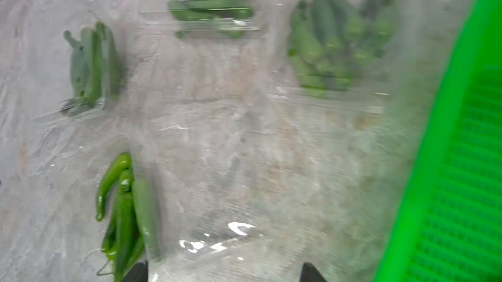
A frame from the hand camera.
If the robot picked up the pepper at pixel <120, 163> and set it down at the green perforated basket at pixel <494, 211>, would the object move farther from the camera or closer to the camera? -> closer
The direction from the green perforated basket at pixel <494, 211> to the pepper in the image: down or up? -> up
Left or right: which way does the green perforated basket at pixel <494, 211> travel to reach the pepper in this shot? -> left
